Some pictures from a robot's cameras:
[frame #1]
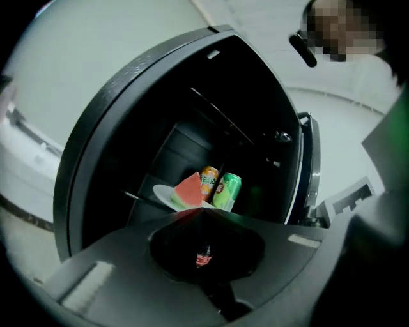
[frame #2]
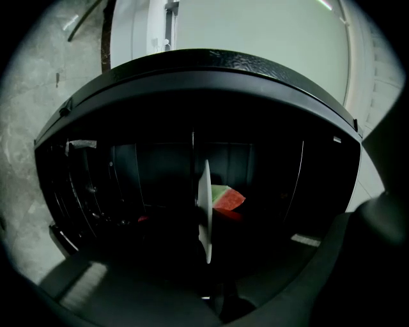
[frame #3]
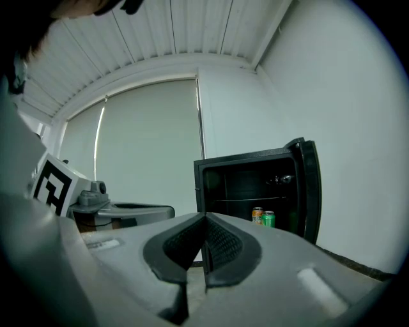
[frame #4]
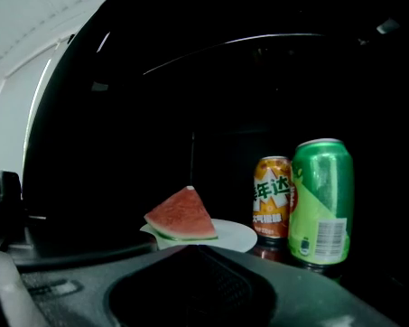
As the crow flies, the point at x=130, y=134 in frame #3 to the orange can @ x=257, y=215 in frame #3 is 153.1 cm.
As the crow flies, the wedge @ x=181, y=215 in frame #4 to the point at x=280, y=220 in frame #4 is 12.4 cm.
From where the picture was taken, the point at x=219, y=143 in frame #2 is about 35.3 cm away.
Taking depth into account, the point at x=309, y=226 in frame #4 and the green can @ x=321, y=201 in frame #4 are 2.4 cm apart.
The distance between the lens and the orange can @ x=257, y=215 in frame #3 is 41.7 cm.
